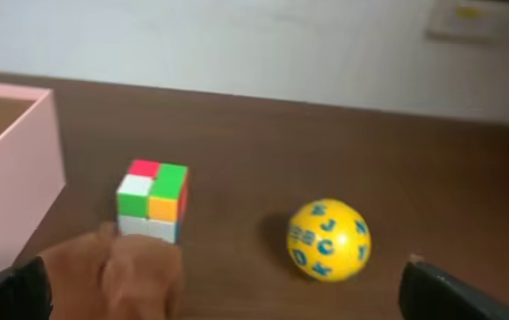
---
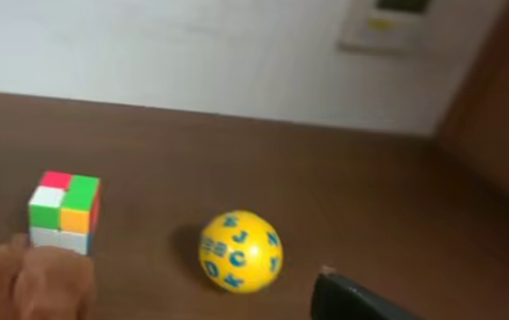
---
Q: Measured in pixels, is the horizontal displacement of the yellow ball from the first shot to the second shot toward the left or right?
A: left
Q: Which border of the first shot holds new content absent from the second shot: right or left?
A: left
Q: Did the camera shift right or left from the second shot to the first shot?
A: left
